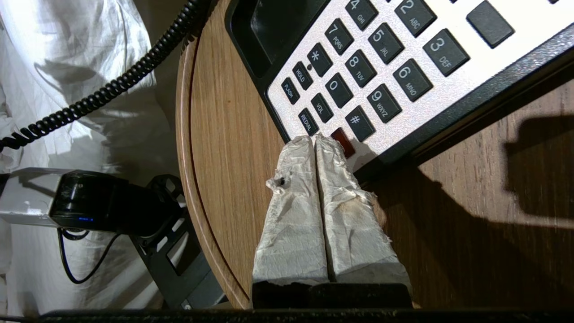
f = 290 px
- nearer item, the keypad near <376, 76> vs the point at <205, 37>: keypad near <376, 76>
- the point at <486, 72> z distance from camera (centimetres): 9.7
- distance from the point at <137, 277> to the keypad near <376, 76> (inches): 31.6
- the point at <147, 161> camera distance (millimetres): 567
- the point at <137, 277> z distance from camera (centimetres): 72.5
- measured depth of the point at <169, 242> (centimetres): 50.7
